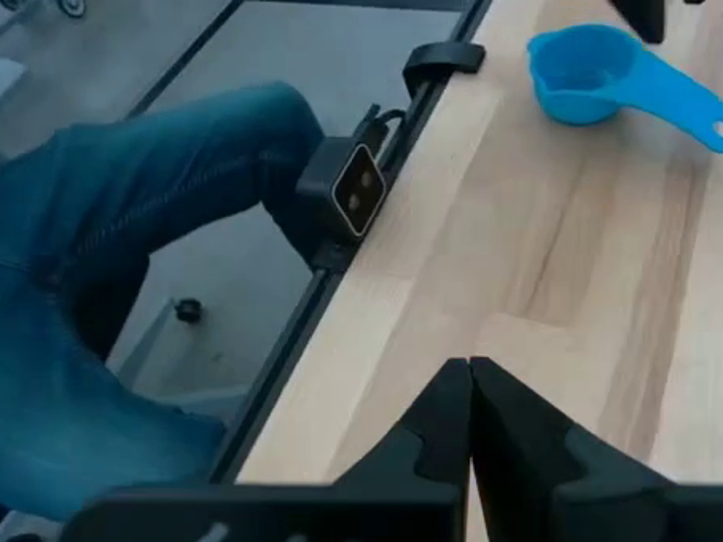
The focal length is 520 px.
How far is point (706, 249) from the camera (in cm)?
27.3
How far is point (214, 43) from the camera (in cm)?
199.7
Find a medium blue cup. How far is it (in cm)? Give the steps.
Pixel: (597, 74)
Edge pixels: (531, 64), (722, 100)
Size in pixels = √((722 - 531)² + (100 - 64)²) = 194 px
Real size ≈ 11.3 cm
Depth = focal length · real size / size in pixels = 520 · 11.3 / 194 = 30.3 cm
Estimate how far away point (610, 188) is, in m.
0.307
